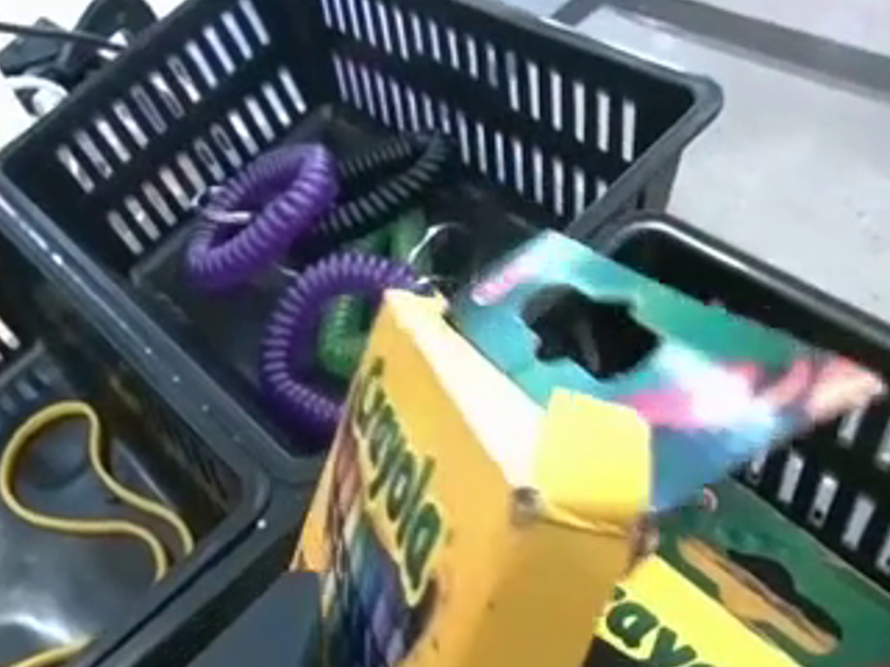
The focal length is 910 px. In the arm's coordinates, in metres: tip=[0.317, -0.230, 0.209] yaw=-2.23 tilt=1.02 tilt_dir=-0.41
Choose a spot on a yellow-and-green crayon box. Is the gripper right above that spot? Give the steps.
Yellow-and-green crayon box: at (438, 532)
Going straight down, the gripper lands at: (408, 620)
Gap right in the image ≈ 0.012 m
Gap up in the image ≈ -0.009 m (measured in the arm's xy plane; from this camera angle, the point appears above the landing spot)
Image right, in the arm's axes = (cos(yaw), sin(yaw)) = (cos(-2.23), sin(-2.23)) = (-0.612, -0.790)
Image up, in the arm's axes = (-sin(yaw), cos(yaw)) = (0.790, -0.612)
Move = gap right × image right + gap up × image up = 0.012 × (-0.612, -0.790) + (-0.009) × (0.790, -0.612) = (-0.014, -0.004) m
New position = tip + move = (0.317, -0.230) + (-0.014, -0.004) = (0.303, -0.234) m
Length of the move = √((-0.014)² + (-0.004)²) = 0.015 m
Lined up (within 0.02 m)? 0.015 < 0.02, so yes
